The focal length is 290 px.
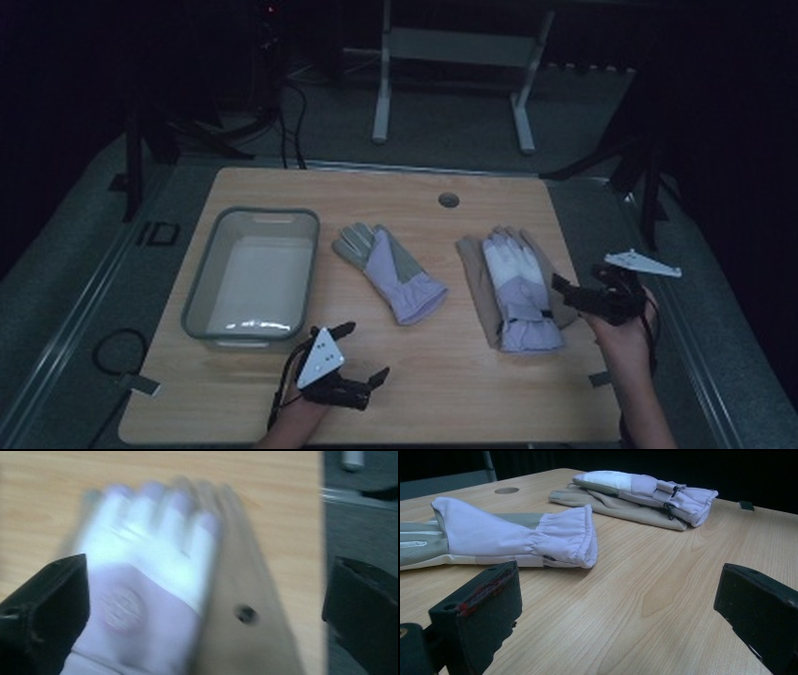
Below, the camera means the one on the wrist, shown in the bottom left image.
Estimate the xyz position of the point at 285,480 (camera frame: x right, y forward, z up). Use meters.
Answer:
(0.094, 0.325, 0.090)

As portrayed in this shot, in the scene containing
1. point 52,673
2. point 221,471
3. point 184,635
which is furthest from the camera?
point 221,471

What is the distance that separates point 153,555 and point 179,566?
2.1 centimetres

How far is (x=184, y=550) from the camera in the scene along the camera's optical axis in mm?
221

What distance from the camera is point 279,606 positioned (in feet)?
0.76

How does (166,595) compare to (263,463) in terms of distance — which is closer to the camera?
(166,595)

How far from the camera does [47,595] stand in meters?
0.07

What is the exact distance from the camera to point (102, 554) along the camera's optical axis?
0.678ft

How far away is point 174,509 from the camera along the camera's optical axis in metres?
0.24

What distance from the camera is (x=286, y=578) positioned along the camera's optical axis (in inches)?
9.79

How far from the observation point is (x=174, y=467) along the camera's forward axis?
0.35m

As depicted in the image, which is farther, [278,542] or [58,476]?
[58,476]

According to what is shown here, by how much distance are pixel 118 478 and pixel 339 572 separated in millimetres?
302

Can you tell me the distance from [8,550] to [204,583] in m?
0.20

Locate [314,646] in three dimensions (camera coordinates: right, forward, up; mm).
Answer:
(81, 213, -59)

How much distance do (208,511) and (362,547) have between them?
86.8 cm

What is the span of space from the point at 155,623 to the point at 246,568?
10.3cm

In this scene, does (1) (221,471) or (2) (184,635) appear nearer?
(2) (184,635)

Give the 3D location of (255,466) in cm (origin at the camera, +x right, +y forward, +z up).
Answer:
(6.6, 34.2, 11.3)

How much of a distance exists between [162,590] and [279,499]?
0.18 m

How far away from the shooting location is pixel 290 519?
11.41 inches

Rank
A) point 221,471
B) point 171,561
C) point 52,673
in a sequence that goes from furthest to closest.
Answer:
point 221,471 > point 171,561 > point 52,673

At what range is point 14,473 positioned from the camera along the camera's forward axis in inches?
13.79
